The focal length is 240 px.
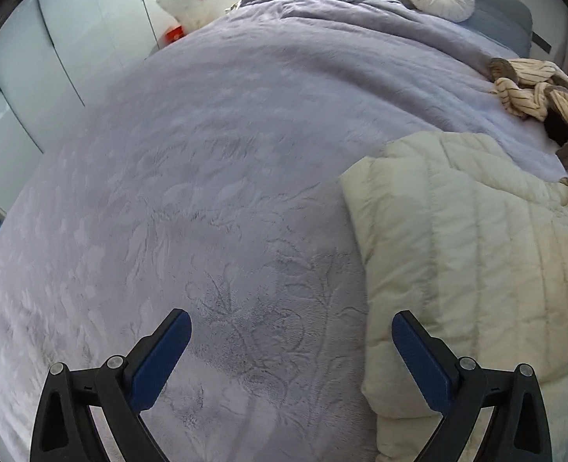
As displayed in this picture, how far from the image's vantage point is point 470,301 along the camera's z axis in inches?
4.23

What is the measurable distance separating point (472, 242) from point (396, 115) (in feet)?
0.58

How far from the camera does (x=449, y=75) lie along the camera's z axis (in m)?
0.34

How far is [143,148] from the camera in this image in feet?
0.79

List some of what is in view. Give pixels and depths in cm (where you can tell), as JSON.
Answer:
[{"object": "blanket", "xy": [209, 169], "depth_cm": 20.6}, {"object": "crumpled striped garment", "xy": [537, 91]}]

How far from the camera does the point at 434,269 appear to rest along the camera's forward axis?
4.63 inches

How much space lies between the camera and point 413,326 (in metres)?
0.09

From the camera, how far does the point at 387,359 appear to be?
10.1 centimetres

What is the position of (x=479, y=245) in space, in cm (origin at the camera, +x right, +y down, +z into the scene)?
(13.6, 0.9, 12.6)

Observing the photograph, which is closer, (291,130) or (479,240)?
(479,240)

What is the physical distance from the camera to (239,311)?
0.14 m

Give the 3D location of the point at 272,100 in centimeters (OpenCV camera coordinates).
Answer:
(-1.5, -16.1, 26.6)

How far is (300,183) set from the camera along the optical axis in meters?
0.19

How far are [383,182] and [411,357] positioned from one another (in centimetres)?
11.0

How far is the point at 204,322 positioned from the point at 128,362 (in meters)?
0.08

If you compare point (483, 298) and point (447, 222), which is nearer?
point (483, 298)

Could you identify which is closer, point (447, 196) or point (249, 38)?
point (447, 196)

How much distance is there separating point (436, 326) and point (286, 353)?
8.6cm
